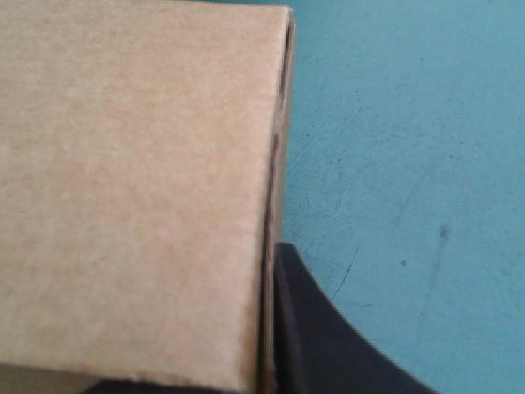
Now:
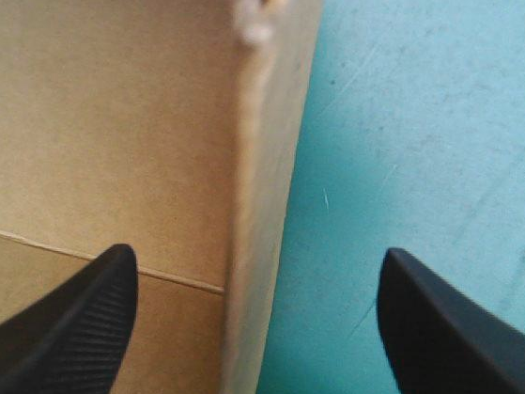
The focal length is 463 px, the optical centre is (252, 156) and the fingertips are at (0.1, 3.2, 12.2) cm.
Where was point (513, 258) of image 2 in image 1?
[434, 235]
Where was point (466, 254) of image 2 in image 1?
[404, 234]
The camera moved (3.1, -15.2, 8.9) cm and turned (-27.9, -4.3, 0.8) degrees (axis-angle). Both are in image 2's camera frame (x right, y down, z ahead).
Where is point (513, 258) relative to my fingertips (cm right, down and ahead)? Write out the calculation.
Same point in image 1: (434, 235)
Lens distortion: small
Corrected for the turn = (434, 235) rotated by (27.9, 4.3, -0.8) degrees = (484, -1)
Disparity in y = -1 - 258 = -259 px
Pixels from centre = -1 - 156 = -157 px
Depth = (focal length * move down - pixels from centre * move ahead) / disparity = (463 * (-15.2) - (-157) * 8.9) / (-259) = (-7037.6 - (-1397.3)) / (-259) = -5640.3 / (-259) = 21.8 cm
Right of the camera: about 12.1 cm
Down from the camera: about 4.7 cm
Offset = (right, down, depth) - fingertips = (12.1, 4.7, 21.8) - (0.1, 3.2, 12.2) = (12.0, 1.5, 9.6) cm
Between the fingers? no
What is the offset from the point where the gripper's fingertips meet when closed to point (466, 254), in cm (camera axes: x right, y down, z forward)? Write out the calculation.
Same point in image 1: (404, 234)
Lens distortion: small
Corrected for the turn = (404, 234) rotated by (27.9, 4.3, -0.8) degrees = (451, -1)
Disparity in y = -1 - 254 = -255 px
Pixels from centre = -1 - 156 = -157 px
Depth = (focal length * move down - pixels from centre * move ahead) / disparity = (463 * (-15.2) - (-157) * 8.9) / (-255) = (-7037.6 - (-1397.3)) / (-255) = -5640.3 / (-255) = 22.1 cm
Right of the camera = (x - centre x) * depth / focal length = (466 - 252) * 22.1 / 463 = 10.2 cm
Down from the camera = (y - centre y) * depth / focal length = (254 - 156) * 22.1 / 463 = 4.7 cm
Offset = (right, down, depth) - fingertips = (10.2, 4.7, 22.1) - (0.1, 3.2, 12.2) = (10.1, 1.5, 9.9) cm
Between the fingers? no
